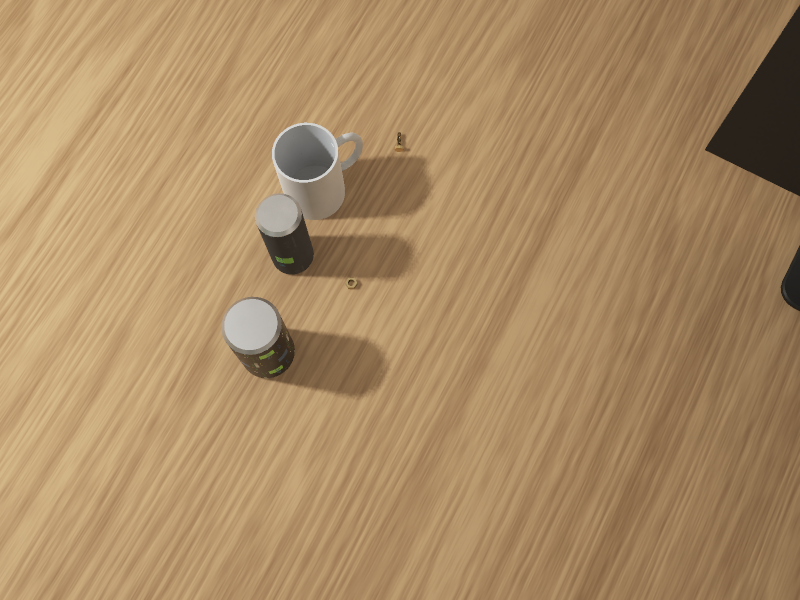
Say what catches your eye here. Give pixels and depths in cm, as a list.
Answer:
- mug [310,161]: 115.2 cm

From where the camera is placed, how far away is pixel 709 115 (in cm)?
118.2

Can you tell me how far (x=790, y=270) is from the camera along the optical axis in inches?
43.47

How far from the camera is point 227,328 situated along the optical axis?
975 mm

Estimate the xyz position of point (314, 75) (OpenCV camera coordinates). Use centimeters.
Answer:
(-11.5, -30.3, 121.0)

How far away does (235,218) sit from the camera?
114.7 centimetres

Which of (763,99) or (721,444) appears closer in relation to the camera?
(763,99)

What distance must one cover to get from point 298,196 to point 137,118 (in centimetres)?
28.0

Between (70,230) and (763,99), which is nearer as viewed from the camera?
(763,99)

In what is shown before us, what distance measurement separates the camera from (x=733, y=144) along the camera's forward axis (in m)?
1.018

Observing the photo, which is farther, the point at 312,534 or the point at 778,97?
the point at 312,534

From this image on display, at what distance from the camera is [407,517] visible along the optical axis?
40.53 inches

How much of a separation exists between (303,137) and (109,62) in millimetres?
332

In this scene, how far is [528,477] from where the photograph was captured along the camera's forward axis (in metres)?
1.041

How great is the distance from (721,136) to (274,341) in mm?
552

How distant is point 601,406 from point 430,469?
217 mm

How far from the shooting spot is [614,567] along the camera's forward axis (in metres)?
1.009

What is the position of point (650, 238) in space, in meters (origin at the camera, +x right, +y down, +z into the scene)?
(0.315, -0.077, 1.130)
